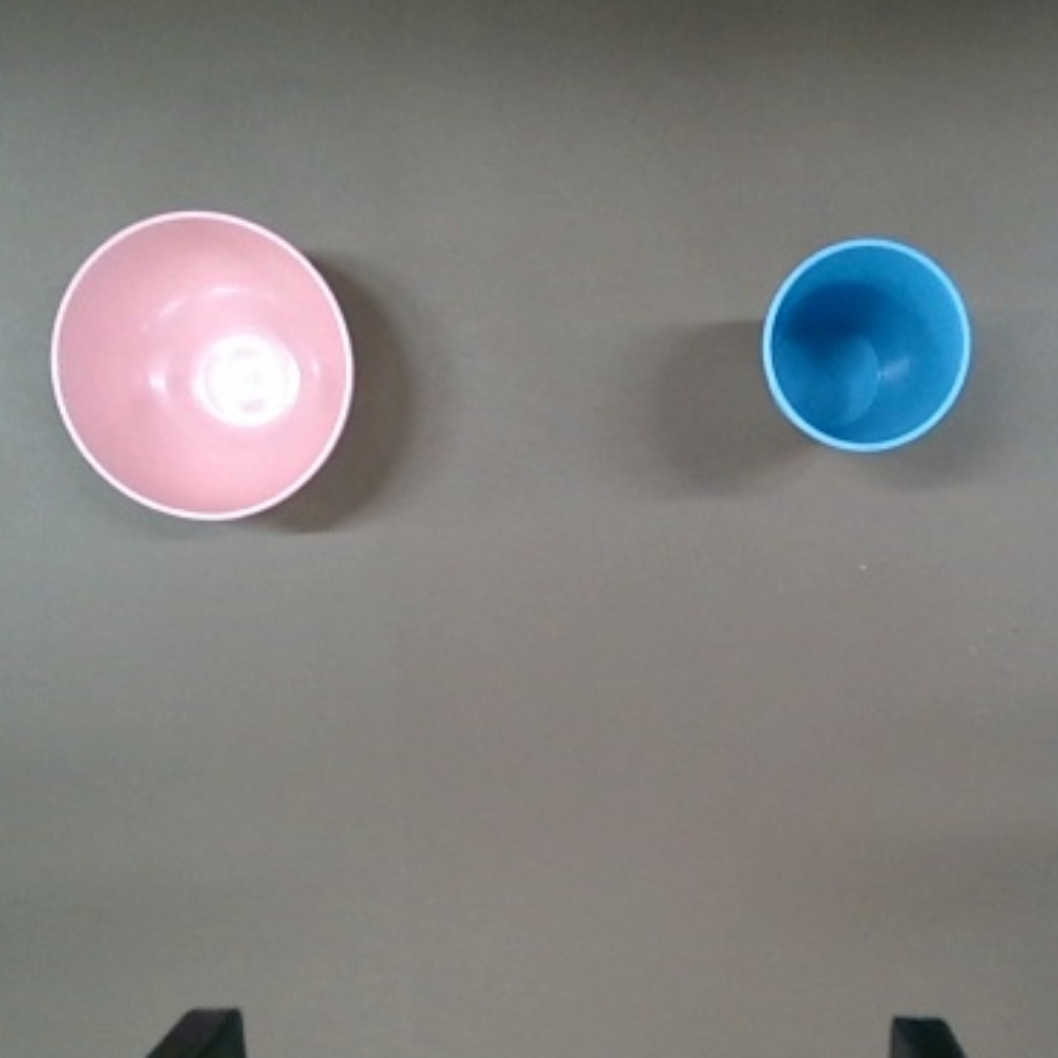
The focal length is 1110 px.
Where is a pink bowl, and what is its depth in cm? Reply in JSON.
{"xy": [201, 341], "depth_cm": 52.8}
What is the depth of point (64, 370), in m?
0.489
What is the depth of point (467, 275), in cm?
54.1
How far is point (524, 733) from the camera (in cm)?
56.8
